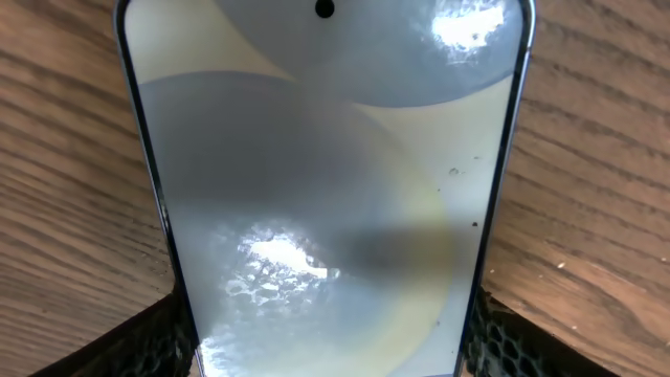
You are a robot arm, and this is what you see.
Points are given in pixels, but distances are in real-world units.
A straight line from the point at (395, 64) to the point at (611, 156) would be 0.06 metres long.
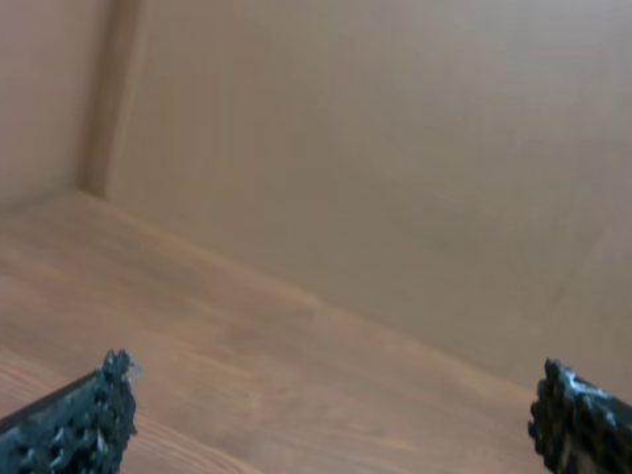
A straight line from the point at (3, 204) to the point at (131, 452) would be 0.49 metres long.
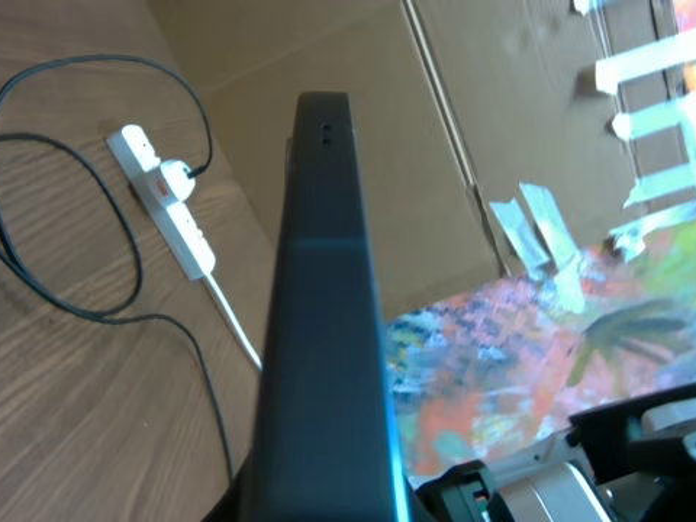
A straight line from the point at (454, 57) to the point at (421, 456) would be 0.96 metres long.
